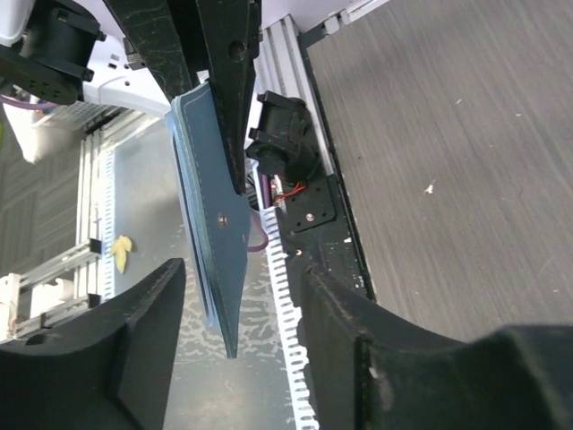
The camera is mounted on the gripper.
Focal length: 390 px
How far off is the point at (113, 131) from whoever took this picture? A rough figure will do.
87 centimetres
How far off is the point at (486, 176) from whoever took this picture? A rough figure will do.
47 centimetres
How far off is the point at (179, 86) from whoever took this picture? A rough figure will do.
17 centimetres
How far off is the point at (323, 66) from whoever took this picture? A rough figure will do.
64 centimetres
How far off is the point at (312, 113) from whoever took this picture? A rough figure will do.
62 centimetres
How far off is the point at (465, 277) from whoever took this picture? A rough figure will do.
45 centimetres
Quick one: depth of the point at (290, 87)? A rough figure will do.
66 centimetres
